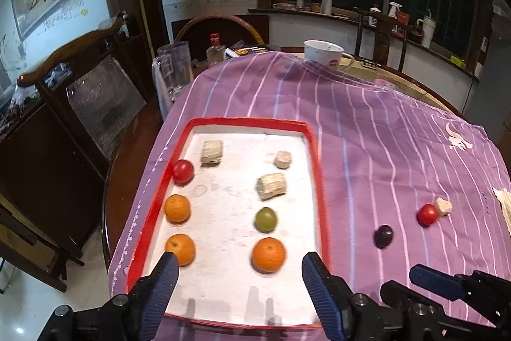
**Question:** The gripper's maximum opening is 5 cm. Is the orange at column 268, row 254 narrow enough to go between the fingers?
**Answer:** yes

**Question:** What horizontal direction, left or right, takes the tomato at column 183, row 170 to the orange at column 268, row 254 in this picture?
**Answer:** right

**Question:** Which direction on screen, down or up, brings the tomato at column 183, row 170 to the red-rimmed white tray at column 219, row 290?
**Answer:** down

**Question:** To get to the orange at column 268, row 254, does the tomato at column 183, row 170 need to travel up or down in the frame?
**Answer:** down

